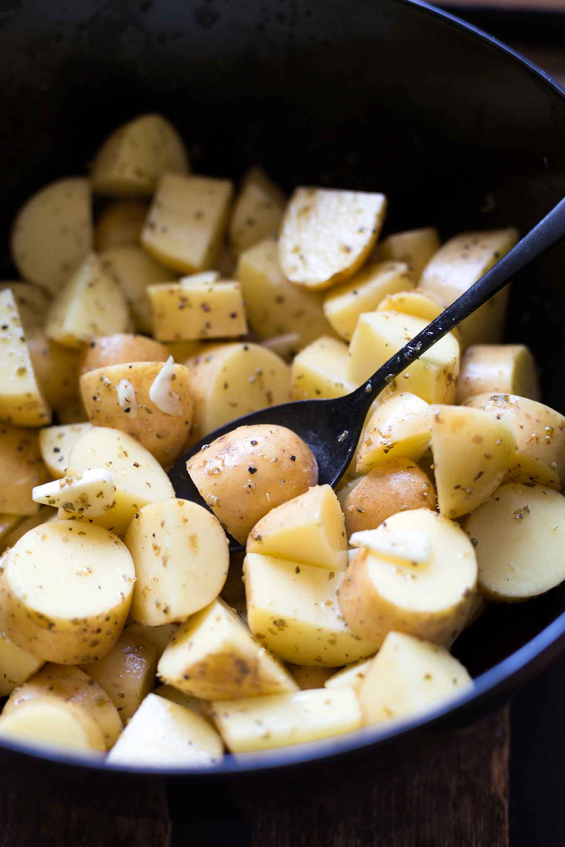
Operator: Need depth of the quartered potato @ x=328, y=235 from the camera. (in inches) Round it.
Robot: 15 inches
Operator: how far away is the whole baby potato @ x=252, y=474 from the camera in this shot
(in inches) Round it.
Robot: 13 inches
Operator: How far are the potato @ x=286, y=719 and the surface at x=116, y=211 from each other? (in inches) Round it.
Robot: 9 inches
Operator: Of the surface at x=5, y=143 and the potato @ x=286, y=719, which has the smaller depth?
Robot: the potato @ x=286, y=719
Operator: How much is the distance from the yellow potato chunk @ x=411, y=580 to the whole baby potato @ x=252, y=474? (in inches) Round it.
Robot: 2 inches
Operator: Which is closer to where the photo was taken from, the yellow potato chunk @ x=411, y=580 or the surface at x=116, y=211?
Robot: the yellow potato chunk @ x=411, y=580
